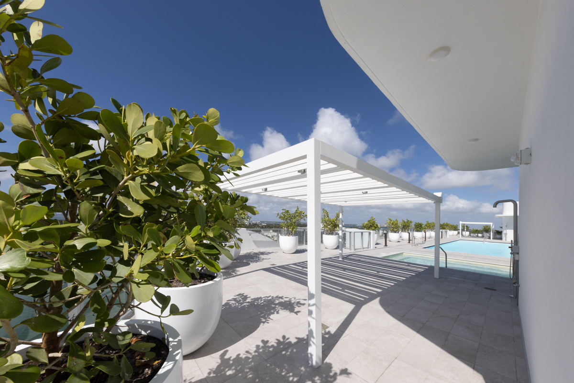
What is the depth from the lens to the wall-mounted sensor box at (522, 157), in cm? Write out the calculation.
Opposite edges: (510, 158), (531, 158)
Actual span across the view ≈ 23.9 cm
Span in the image = 531 − 510 = 21 px
Focal length ≈ 220 px
Distance from the camera = focal length × actual span / span in the image = 220 × 23.9 / 21 = 250.4 cm
